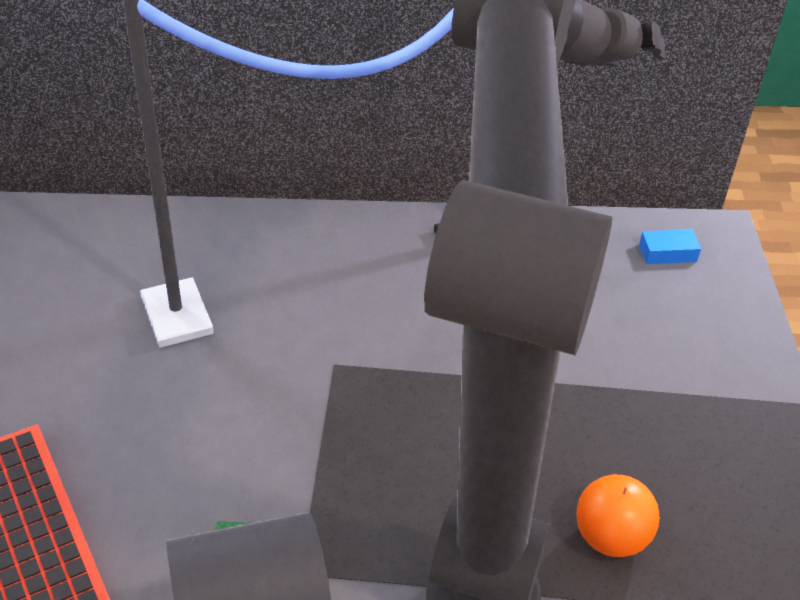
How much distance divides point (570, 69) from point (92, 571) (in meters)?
0.866

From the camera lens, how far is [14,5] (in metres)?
1.397

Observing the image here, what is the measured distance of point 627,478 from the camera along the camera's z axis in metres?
1.085

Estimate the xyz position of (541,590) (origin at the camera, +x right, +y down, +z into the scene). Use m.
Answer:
(0.135, 0.278, 1.070)

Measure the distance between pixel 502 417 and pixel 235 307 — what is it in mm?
664

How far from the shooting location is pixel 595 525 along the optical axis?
3.482 feet

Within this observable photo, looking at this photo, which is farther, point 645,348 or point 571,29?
point 645,348

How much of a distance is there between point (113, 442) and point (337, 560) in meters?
0.278

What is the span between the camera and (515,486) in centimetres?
80.8

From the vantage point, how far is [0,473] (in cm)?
112.3

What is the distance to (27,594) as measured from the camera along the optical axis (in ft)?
3.385

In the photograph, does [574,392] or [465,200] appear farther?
[574,392]

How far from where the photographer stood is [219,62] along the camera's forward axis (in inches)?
57.39

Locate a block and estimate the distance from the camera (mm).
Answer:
[669,246], 1400 mm

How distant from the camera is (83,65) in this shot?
1.459 m

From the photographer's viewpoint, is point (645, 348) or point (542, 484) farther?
point (645, 348)

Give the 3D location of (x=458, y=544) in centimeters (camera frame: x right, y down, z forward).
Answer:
(5.0, 20.8, 95.0)

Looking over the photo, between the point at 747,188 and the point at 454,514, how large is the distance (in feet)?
6.480
